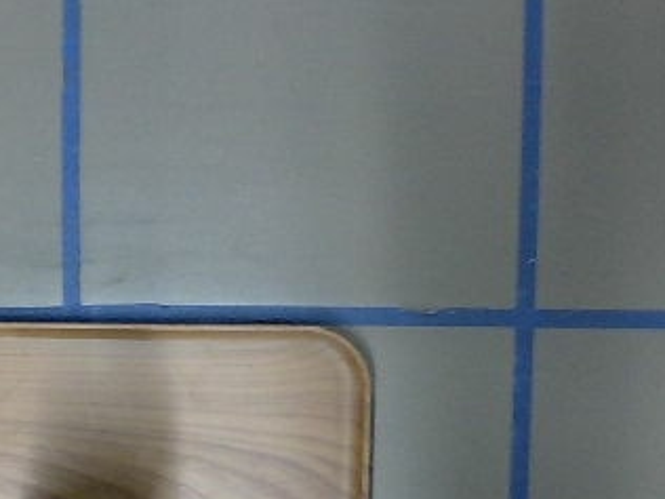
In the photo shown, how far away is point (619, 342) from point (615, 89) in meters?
0.131

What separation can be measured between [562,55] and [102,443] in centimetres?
31.9

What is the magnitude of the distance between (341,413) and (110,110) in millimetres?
206

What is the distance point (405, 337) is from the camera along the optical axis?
1.721 feet

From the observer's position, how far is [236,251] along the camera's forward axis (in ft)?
1.715

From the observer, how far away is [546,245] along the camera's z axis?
0.527 m

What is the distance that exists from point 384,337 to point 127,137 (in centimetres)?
17.5

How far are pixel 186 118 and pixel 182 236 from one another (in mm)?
63

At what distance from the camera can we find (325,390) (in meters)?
0.521

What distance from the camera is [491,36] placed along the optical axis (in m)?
0.526

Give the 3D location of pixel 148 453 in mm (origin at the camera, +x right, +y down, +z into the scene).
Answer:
(-100, 111, 519)

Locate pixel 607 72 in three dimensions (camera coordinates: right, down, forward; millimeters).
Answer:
(141, -91, 528)

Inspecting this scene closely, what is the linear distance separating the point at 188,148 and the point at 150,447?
0.164m

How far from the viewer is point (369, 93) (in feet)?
1.721

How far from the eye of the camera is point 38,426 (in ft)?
1.699

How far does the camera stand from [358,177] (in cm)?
52.4

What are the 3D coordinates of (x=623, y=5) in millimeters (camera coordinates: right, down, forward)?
(149, -125, 528)

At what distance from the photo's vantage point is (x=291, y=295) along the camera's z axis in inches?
20.60
